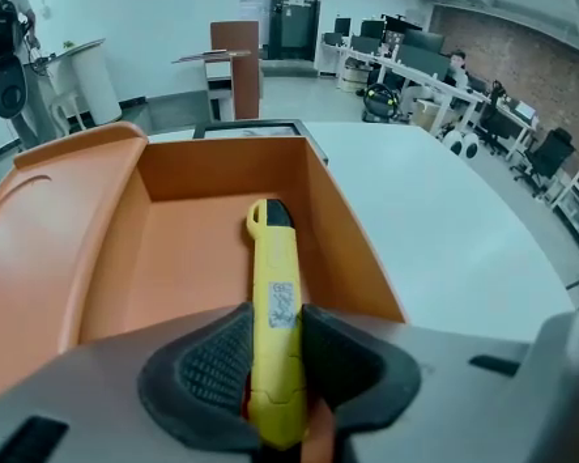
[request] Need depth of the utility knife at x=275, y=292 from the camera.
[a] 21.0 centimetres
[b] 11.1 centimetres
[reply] [b]
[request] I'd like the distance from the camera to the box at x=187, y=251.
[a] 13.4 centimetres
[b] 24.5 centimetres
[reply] [a]
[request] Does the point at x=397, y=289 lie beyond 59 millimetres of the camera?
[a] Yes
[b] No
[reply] [a]
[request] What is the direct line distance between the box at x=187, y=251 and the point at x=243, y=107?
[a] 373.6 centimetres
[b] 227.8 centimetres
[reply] [b]
